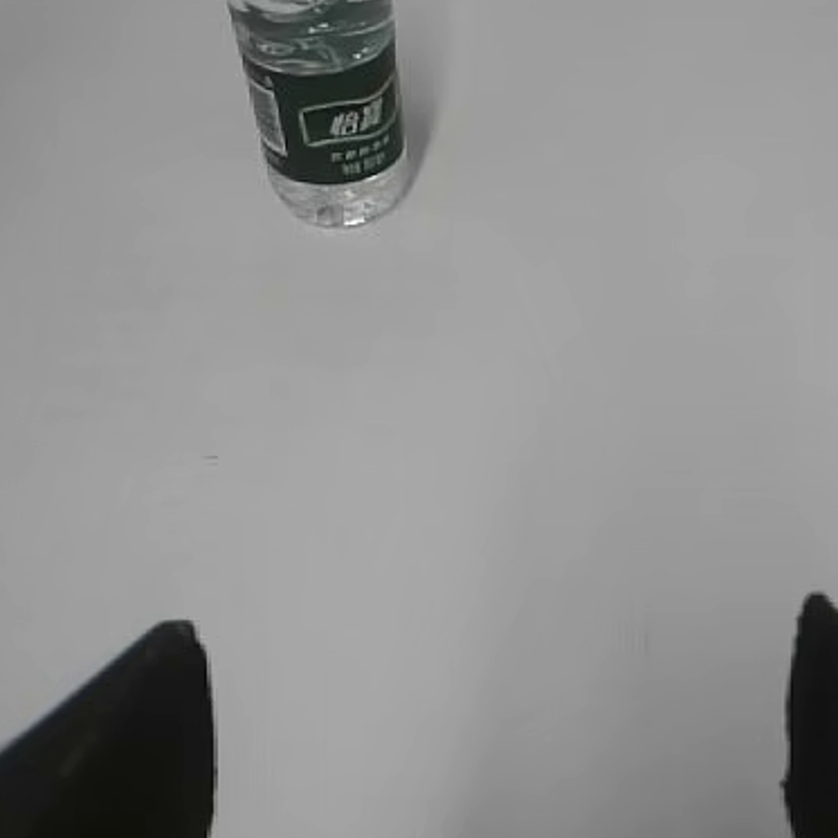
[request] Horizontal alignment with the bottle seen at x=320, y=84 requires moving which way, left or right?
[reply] With respect to the fingers, the bottle seen at x=320, y=84 is located on the left.
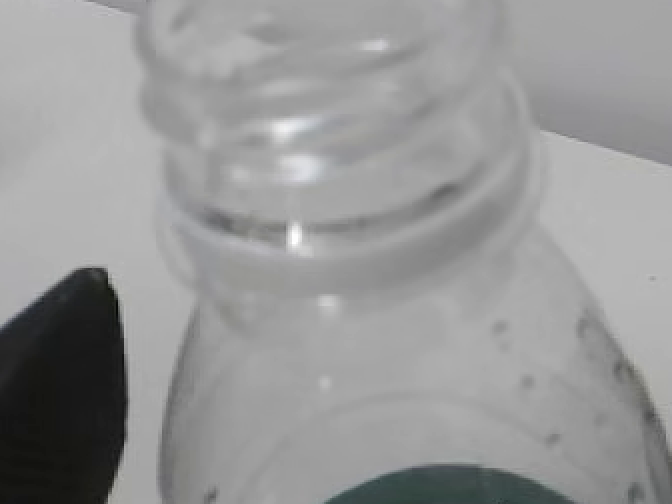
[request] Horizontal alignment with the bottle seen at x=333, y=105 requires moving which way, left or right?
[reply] With respect to the fingers, the bottle seen at x=333, y=105 is located on the left.
